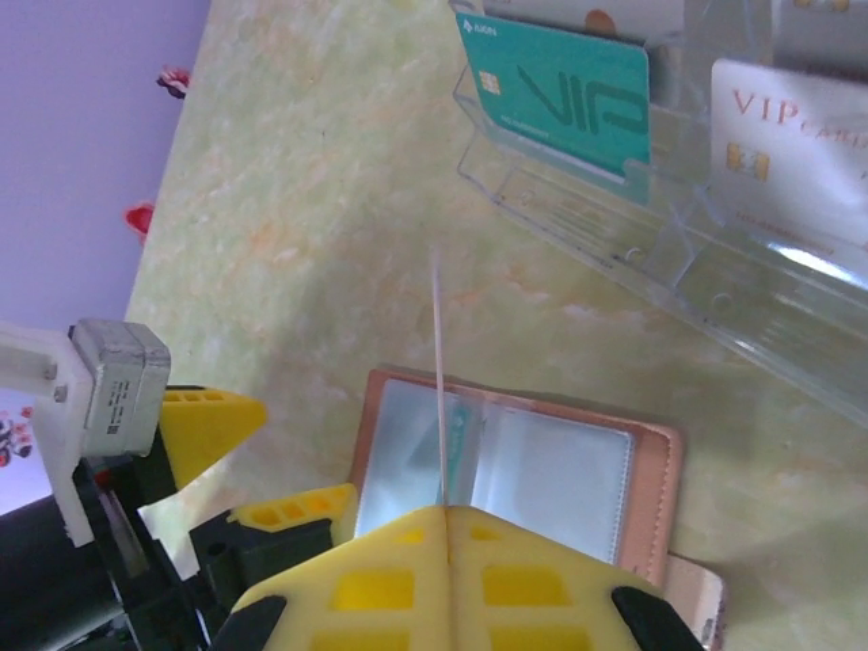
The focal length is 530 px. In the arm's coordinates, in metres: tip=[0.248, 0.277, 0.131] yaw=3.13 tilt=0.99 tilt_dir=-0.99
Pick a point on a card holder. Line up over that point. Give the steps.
Card holder: at (640, 514)
Where the gripper would land: (676, 516)
Gap right in the picture: about -0.012 m
Gap up in the picture: about 0.001 m
Picture right, in the arm's axes = (cos(yaw), sin(yaw)) = (cos(3.13), sin(3.13)) = (-1.000, 0.012)
Picture up, in the arm's axes = (-sin(yaw), cos(yaw)) = (-0.012, -1.000)
Move = gap right * picture right + gap up * picture up = -0.012 * (-1.000, 0.012) + 0.001 * (-0.012, -1.000) = (0.012, -0.001) m
New position = tip + move = (0.248, 0.277) + (0.012, -0.001) = (0.260, 0.276) m
Distance to move = sqrt(0.012^2 + (-0.001)^2) = 0.012 m
Lined up already (within 0.02 m)? 0.012 < 0.02, so yes
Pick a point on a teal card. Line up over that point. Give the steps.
Teal card: at (567, 91)
Where the gripper would land: (676, 516)
Gap right in the picture: about 0.007 m, after correcting for the viewing angle (in raw pixels, the point is left of the landing spot)
Gap up in the picture: about 0.132 m
Picture right, in the arm's axes = (cos(yaw), sin(yaw)) = (cos(3.13), sin(3.13)) = (-1.000, 0.012)
Picture up, in the arm's axes = (-sin(yaw), cos(yaw)) = (-0.012, -1.000)
Move = gap right * picture right + gap up * picture up = 0.007 * (-1.000, 0.012) + 0.132 * (-0.012, -1.000) = (-0.009, -0.132) m
New position = tip + move = (0.248, 0.277) + (-0.009, -0.132) = (0.239, 0.145) m
Distance to move = sqrt((-0.009)^2 + (-0.132)^2) = 0.132 m
Lined up already (within 0.02 m)? 0.132 >= 0.02, so no
